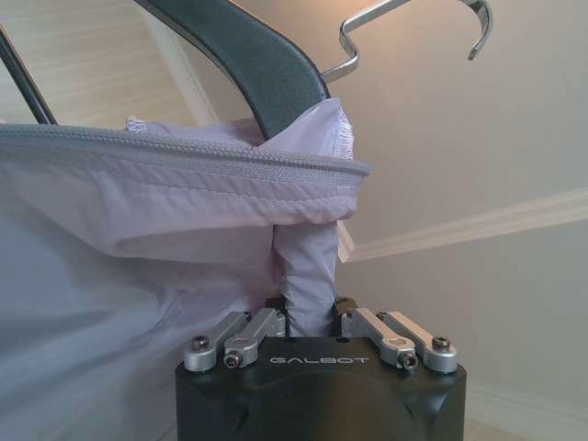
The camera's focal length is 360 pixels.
more remote of the surface at 143,57 and the surface at 368,157 ... the surface at 143,57
the surface at 158,62 depth estimate ... 3.65 m
depth reading for the surface at 358,128 ... 2.26 m
est. distance the surface at 143,57 to the surface at 368,157 ... 2.69 m
